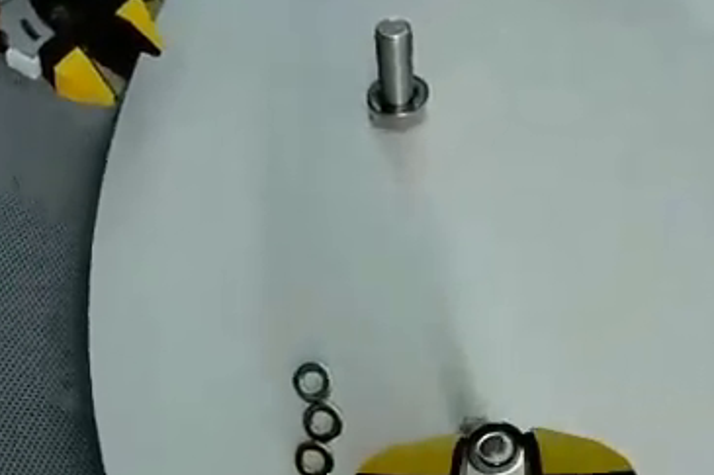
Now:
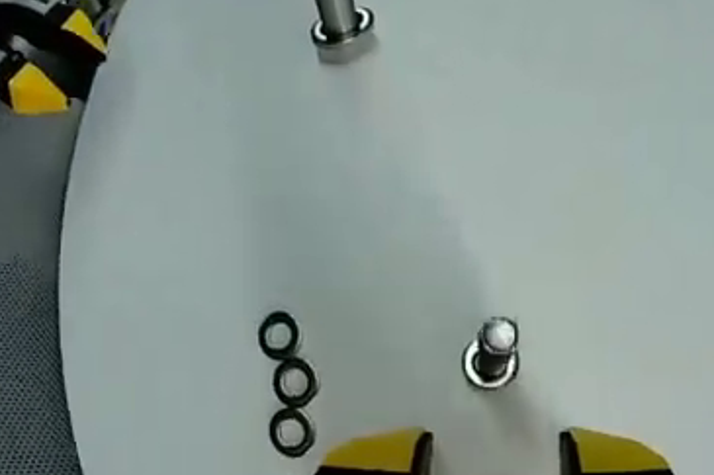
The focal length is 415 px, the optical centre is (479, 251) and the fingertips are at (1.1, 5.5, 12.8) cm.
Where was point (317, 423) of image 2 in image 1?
[336, 458]
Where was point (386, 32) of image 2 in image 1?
[436, 102]
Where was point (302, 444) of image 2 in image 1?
[322, 471]
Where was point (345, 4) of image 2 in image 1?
[405, 81]
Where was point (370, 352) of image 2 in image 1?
[388, 407]
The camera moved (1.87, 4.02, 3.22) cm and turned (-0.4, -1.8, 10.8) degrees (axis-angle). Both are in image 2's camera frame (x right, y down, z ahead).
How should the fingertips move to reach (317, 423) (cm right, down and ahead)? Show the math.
Match in image 1: (336, 458)
Lens distortion: large, but it has little effect on this depth
Without the rotation = (336, 458) rotated by (0.4, 1.8, -10.8) degrees = (391, 474)
Shift in x = 391 - 317 = 74 px
Pixels from centre = 391 - 479 = -88 px
Depth = (focal length * move right - pixels from centre * move ahead) / shift = (415 * 1.87 - (-88) * 3.22) / 74 = (776.05 - (-283.36)) / 74 = 1059.41 / 74 = 14.3 cm
Right of the camera: about -6.3 cm
Down from the camera: about 6.7 cm
From the fingertips = (right, down, depth) - fingertips = (-6.3, 6.7, 14.3) - (1.1, 5.5, 12.8) = (-7.4, 1.2, 1.5) cm
Between the fingers? no
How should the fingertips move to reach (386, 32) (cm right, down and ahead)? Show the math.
Match in image 1: (436, 102)
Lens distortion: too large to triangulate
Depth: about 21.9 cm
Right of the camera: about -5.6 cm
Down from the camera: about -13.2 cm
From the fingertips = (right, down, depth) - fingertips = (-5.6, -13.2, 21.9) - (1.1, 5.5, 12.8) = (-6.7, -18.7, 9.1) cm
Between the fingers? no
